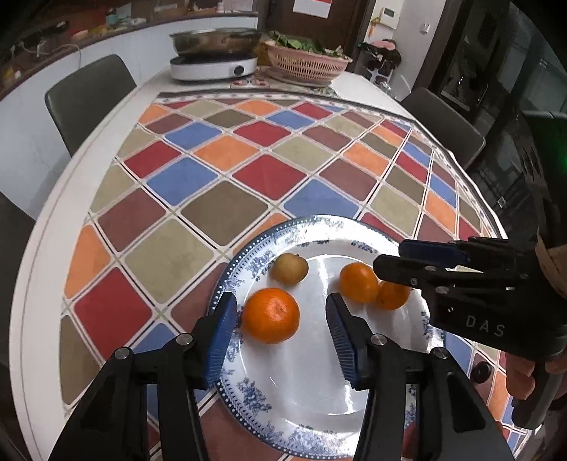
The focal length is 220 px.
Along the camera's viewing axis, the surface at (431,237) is 9.9 inches out.
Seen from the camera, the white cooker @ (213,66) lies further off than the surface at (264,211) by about 6.9 inches.
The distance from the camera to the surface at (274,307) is 5.4 inches.
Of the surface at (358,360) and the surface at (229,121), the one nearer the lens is the surface at (358,360).
